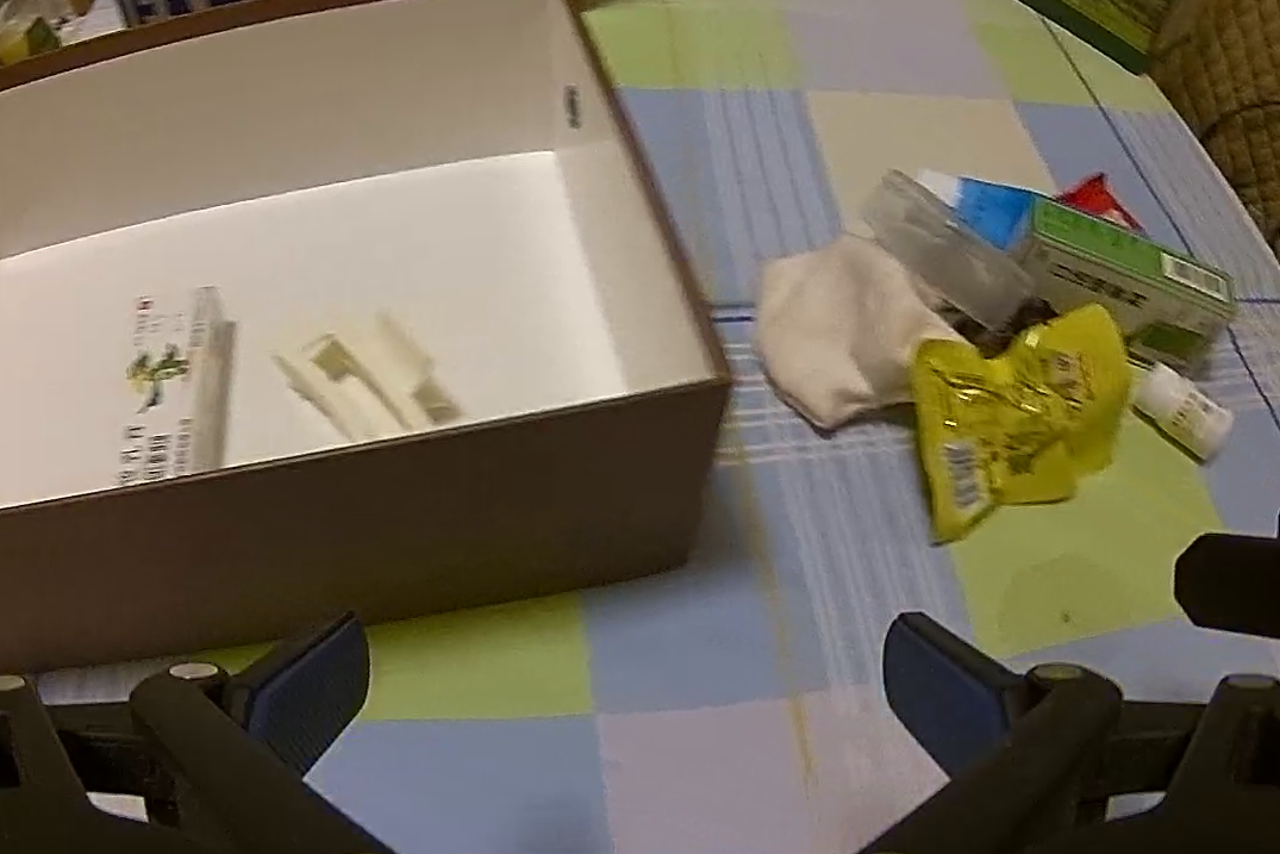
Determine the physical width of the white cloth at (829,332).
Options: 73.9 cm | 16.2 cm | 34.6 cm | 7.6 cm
7.6 cm

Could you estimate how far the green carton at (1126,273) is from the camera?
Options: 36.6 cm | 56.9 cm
36.6 cm

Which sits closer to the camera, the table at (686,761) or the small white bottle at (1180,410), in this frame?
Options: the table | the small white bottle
the table

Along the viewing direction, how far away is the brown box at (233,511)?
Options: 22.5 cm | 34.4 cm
22.5 cm

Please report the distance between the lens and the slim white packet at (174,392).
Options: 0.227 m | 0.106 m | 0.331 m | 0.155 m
0.331 m

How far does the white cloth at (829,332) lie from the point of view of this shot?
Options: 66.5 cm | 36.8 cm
36.8 cm

